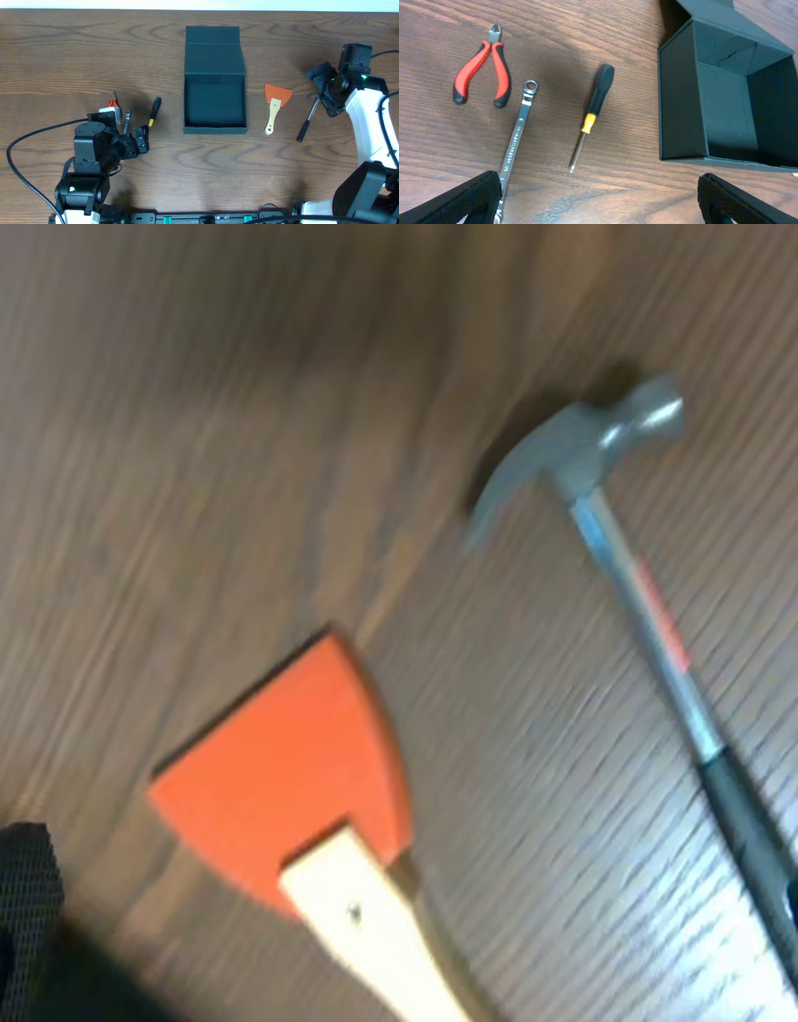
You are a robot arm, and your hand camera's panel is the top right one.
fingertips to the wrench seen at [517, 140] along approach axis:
11.8 cm
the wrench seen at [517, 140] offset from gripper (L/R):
left 9.1 cm
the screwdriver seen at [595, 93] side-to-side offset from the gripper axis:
left 0.5 cm
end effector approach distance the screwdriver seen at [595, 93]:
17.6 cm
